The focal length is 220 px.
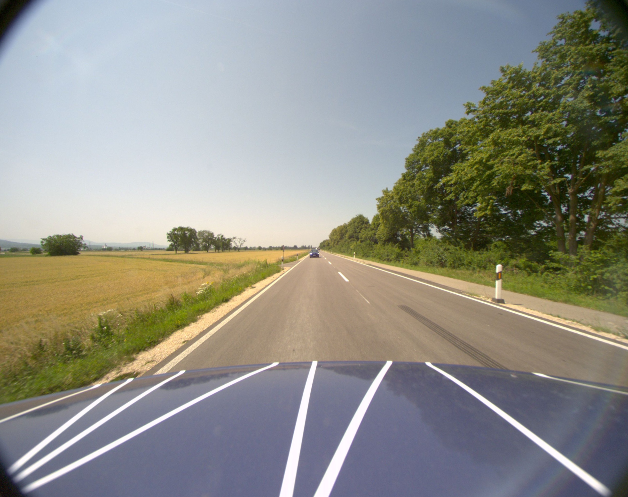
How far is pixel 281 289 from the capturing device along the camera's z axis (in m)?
9.35

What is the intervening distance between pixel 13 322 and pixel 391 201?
34.8 metres

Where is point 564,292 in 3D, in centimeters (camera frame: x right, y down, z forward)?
(943, 157, 834)

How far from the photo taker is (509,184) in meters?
12.6

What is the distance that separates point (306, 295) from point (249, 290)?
3.16 meters

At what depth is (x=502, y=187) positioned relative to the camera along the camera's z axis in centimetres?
1255

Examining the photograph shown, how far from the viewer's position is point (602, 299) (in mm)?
7402

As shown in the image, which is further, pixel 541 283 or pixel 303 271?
pixel 303 271

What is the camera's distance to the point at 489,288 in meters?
10.4

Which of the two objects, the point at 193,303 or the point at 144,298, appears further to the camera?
the point at 144,298

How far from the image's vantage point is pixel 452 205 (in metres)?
22.0

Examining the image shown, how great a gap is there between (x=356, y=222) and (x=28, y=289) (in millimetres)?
66202

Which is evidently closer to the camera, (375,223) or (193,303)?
(193,303)

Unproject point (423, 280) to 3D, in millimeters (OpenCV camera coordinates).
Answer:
(6132, 1688, 12520)

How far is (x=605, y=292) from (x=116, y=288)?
2279cm

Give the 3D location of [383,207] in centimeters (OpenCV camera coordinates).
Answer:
(1015, -644, 3289)

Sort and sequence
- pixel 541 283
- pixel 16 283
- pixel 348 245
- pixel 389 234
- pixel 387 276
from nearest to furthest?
pixel 541 283 → pixel 387 276 → pixel 16 283 → pixel 389 234 → pixel 348 245

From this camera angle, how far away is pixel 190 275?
2026 cm

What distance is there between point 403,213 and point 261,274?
79.2 feet

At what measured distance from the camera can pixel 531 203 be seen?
49.3 ft

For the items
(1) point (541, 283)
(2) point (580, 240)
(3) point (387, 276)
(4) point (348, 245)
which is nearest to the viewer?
(1) point (541, 283)

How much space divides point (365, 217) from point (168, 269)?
57633mm

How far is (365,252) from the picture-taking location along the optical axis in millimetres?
40752
